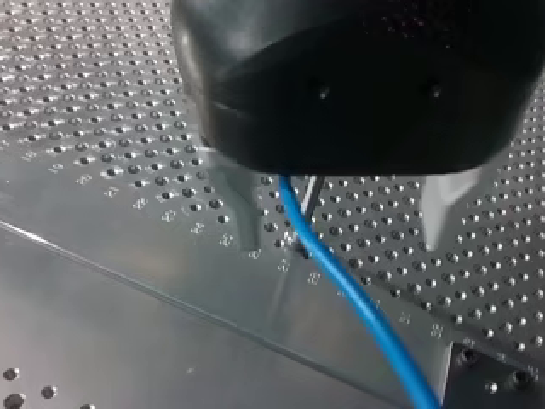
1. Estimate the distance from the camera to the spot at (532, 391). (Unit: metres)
0.283
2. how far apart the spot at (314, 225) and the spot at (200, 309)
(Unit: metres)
0.100
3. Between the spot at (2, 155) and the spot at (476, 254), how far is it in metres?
0.321
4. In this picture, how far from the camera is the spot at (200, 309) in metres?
0.288
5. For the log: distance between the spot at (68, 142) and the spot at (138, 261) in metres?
0.113
